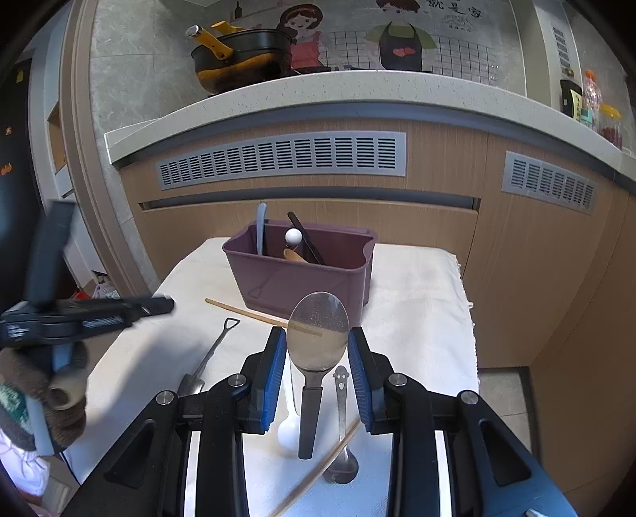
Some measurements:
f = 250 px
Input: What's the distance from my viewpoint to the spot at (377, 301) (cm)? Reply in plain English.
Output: The estimated depth of the spot at (377, 301) from the camera is 34.6 cm.
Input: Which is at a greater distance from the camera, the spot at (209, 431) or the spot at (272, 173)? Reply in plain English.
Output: Between the spot at (209, 431) and the spot at (272, 173), the one lying at greater depth is the spot at (272, 173).
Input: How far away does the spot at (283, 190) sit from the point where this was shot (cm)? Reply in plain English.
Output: From where the picture was taken, the spot at (283, 190) is about 47.4 cm away.
